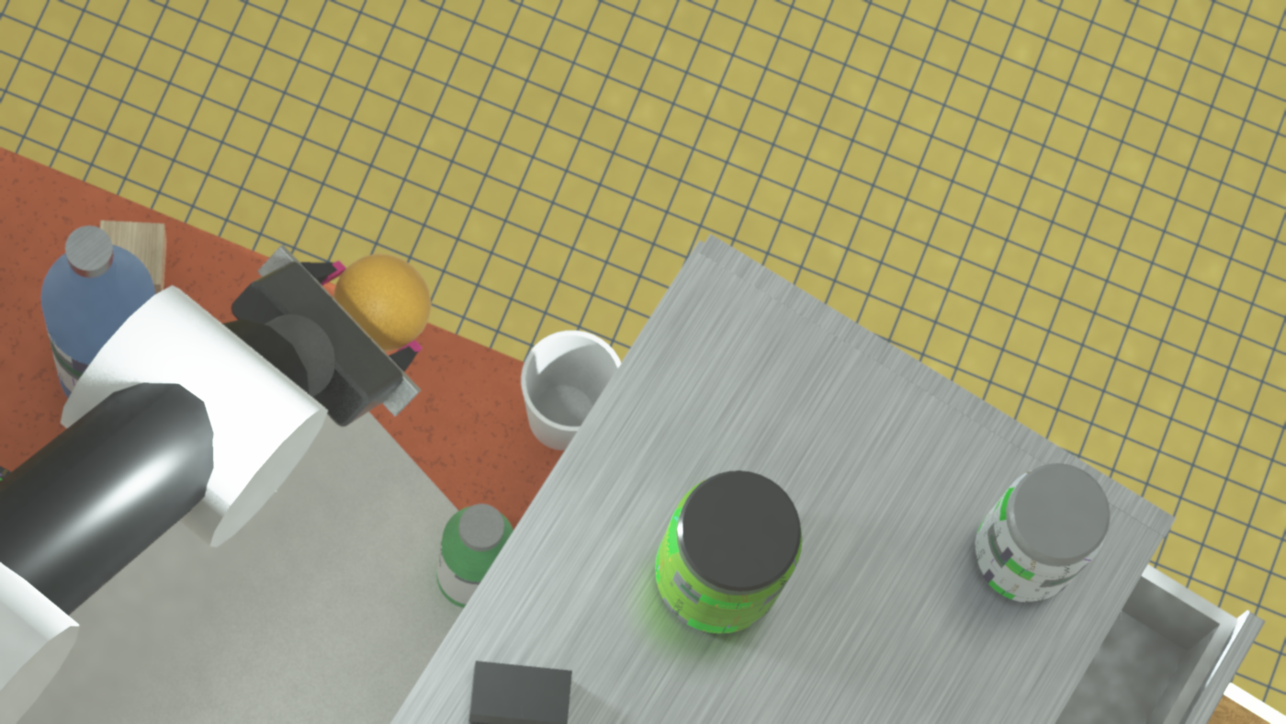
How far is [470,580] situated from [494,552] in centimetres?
4.1

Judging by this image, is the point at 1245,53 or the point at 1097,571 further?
the point at 1245,53

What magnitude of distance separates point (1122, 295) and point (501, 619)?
1685 millimetres

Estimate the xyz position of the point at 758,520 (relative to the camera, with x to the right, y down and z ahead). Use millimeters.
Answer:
(63, 87, 2090)

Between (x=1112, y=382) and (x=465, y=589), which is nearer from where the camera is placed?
(x=465, y=589)

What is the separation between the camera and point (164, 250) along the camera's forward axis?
2.743 metres

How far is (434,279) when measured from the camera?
3.699m

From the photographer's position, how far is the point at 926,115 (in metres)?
3.787

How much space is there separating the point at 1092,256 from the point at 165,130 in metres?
0.919

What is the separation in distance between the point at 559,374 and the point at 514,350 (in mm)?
957

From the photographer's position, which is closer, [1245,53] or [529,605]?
[529,605]

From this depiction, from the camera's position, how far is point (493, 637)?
7.141ft

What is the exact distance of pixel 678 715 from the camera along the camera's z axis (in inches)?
85.59

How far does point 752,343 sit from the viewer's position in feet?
7.332

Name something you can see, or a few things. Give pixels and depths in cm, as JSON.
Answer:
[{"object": "block", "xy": [519, 694], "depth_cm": 214.4}, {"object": "jar", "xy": [728, 551], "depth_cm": 208.4}]

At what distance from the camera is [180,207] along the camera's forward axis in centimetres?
369.6

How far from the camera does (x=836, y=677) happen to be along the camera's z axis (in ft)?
7.177

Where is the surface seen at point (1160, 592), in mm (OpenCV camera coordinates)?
(308, 137, 2264)
